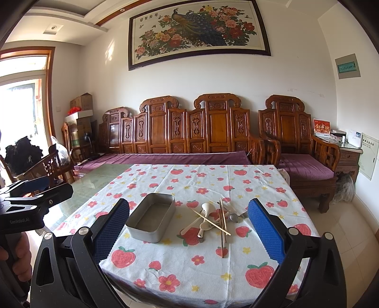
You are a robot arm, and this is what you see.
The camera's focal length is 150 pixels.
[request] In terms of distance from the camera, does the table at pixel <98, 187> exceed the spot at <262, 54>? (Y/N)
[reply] N
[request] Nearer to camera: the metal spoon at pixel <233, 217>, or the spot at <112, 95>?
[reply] the metal spoon at pixel <233, 217>
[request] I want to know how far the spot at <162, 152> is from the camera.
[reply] around 1.72 m
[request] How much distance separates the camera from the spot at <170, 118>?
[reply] around 1.65 m
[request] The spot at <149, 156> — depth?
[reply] around 1.59 m
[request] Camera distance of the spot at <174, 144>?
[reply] around 1.67 m
